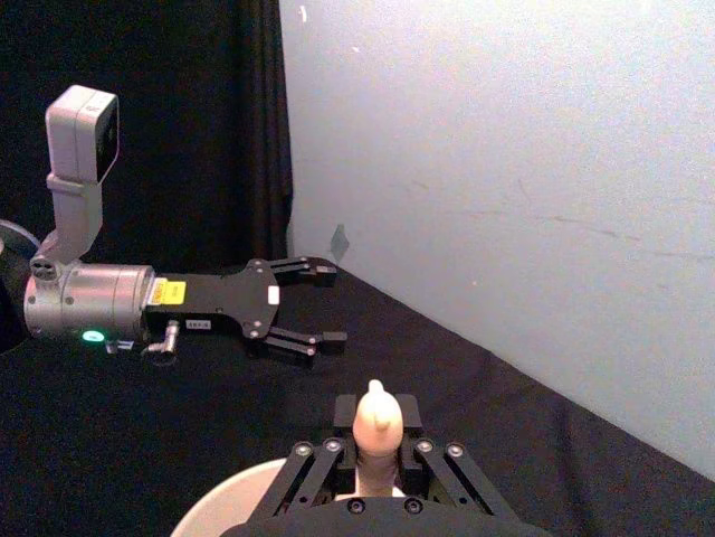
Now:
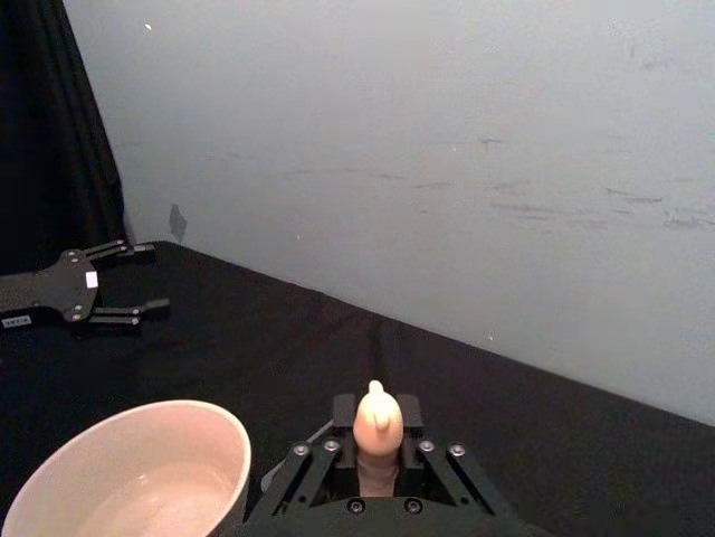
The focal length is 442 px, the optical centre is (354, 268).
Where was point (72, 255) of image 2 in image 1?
[258, 265]
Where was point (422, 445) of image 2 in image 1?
on the gripper
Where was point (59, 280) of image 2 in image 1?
[244, 289]
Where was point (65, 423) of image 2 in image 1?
[214, 436]
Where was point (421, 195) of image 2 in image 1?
[663, 264]
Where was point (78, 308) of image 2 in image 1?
[257, 324]
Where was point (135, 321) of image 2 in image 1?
[311, 352]
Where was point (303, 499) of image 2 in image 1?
on the gripper
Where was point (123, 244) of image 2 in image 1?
[306, 262]
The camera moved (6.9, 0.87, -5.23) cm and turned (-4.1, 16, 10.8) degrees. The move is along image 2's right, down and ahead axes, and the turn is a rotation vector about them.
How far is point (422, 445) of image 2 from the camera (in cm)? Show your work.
Same point in image 1: it moves with the camera, so can't triangulate
Estimated depth ≈ 13.2 cm
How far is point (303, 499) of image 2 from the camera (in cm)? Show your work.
Same point in image 1: it moves with the camera, so can't triangulate
Estimated depth ≈ 11.1 cm
